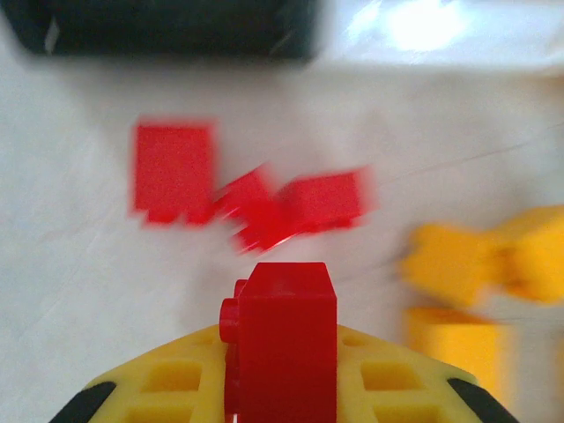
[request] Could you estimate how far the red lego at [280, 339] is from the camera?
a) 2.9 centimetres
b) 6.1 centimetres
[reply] b) 6.1 centimetres
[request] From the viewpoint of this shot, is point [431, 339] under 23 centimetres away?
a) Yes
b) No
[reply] a) Yes
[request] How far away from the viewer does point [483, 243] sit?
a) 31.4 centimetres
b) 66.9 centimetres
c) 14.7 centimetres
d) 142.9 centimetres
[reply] c) 14.7 centimetres
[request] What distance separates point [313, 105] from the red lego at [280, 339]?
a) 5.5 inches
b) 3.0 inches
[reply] a) 5.5 inches
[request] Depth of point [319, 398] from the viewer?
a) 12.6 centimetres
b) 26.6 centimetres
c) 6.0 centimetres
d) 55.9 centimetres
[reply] c) 6.0 centimetres
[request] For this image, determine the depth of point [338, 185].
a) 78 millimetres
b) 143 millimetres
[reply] b) 143 millimetres
